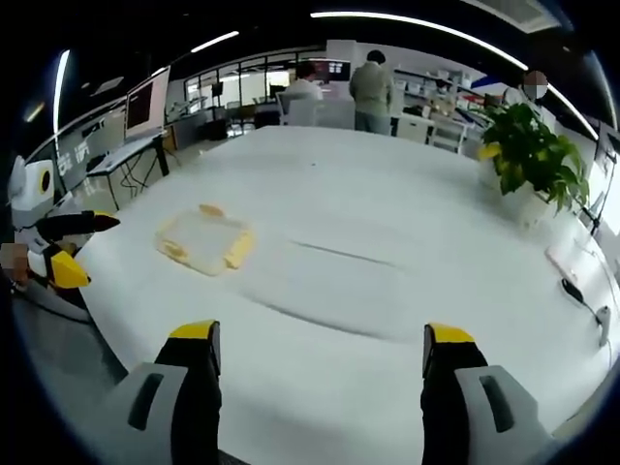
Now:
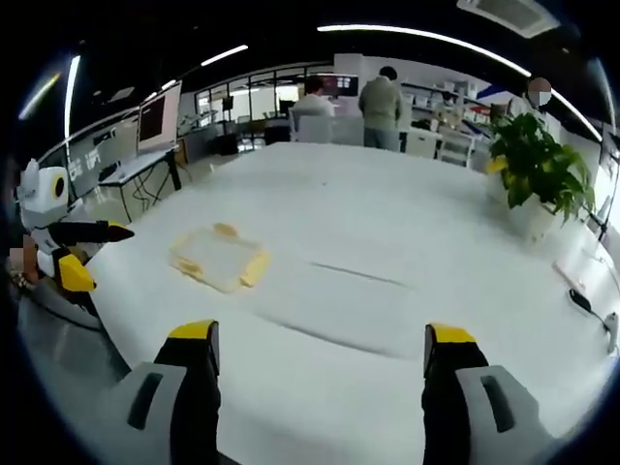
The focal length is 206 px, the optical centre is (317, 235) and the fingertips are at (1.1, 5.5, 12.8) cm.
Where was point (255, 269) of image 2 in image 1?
[241, 248]
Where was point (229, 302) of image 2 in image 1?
[214, 284]
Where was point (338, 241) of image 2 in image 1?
[326, 222]
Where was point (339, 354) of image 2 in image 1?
[331, 337]
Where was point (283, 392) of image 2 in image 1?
[275, 377]
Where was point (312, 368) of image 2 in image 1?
[303, 352]
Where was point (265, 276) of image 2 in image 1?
[251, 256]
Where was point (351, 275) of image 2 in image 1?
[339, 256]
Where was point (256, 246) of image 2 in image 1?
[241, 225]
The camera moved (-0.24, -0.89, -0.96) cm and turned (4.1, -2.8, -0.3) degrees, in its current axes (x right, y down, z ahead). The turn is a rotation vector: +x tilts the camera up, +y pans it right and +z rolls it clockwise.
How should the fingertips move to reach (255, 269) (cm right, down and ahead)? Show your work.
Match in image 1: (241, 248)
Lens distortion: small
With the camera's turn undone = (241, 248) rotated by (-4.1, 2.8, 0.3) degrees = (252, 262)
Parallax in y = 262 - 269 = -7 px, too small to triangulate
Estimated depth ≈ 29.6 cm
Right of the camera ≈ -9.2 cm
Down from the camera ≈ 5.0 cm
From the fingertips = (right, down, depth) - fingertips = (-9.2, 5.0, 29.6) - (1.1, 5.5, 12.8) = (-10.3, -0.5, 16.8) cm
Would closing now pinch that exact spot? no
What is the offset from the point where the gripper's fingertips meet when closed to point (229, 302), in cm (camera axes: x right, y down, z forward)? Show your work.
Match in image 1: (214, 284)
Lens distortion: too large to triangulate
Estimated depth ≈ 24.4 cm
Right of the camera ≈ -11.7 cm
Down from the camera ≈ 8.9 cm
From the fingertips = (right, down, depth) - fingertips = (-11.7, 8.9, 24.4) - (1.1, 5.5, 12.8) = (-12.8, 3.4, 11.6) cm
Would closing now pinch that exact spot? no
